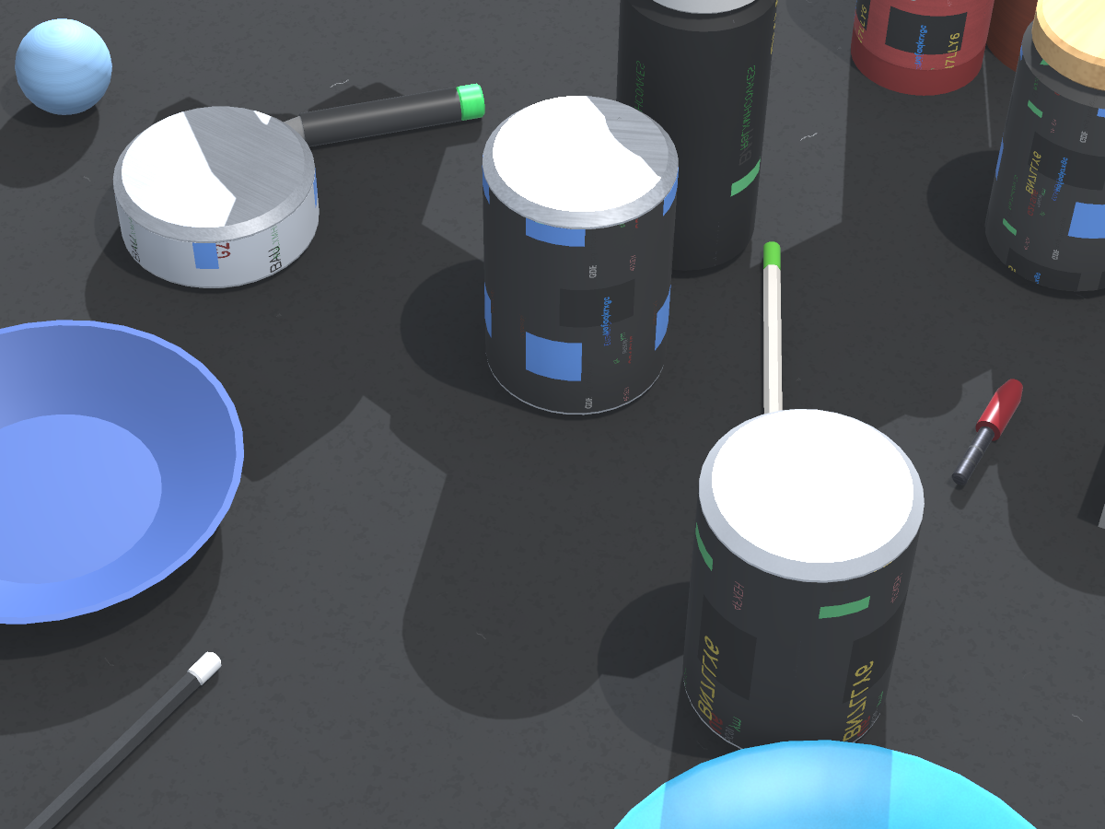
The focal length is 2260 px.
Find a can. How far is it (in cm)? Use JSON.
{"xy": [798, 577], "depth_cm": 71.9}
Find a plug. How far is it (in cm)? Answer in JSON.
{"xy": [989, 427], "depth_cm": 89.5}
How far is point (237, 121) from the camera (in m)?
0.975
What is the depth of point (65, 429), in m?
0.896
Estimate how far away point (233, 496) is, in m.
0.848
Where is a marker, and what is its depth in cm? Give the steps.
Position in the image: (389, 115)
Edge pixels: (296, 131), (483, 99)
Span in pixels = sqrt((483 - 296)**2 + (131 - 99)**2) = 190 px
Actual span ~ 8.5 cm
Distance from the camera = focal length * actual span / span in pixels = 2260 * 8.5 / 190 = 101.1 cm
